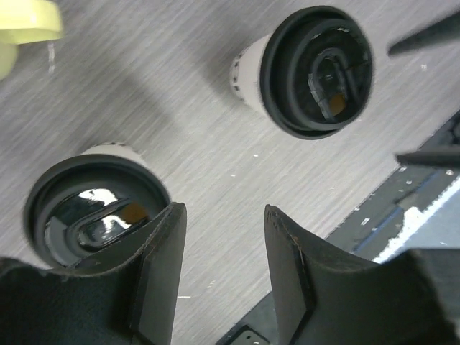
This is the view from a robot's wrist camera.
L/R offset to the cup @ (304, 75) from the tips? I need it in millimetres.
51 mm to the right
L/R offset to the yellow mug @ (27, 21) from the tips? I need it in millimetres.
101 mm to the left
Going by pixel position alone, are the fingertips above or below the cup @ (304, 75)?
Below
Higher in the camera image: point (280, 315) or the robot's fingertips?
The robot's fingertips
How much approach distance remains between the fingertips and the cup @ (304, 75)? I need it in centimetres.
~7.9 cm
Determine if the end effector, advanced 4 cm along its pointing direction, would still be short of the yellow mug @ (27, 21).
Yes
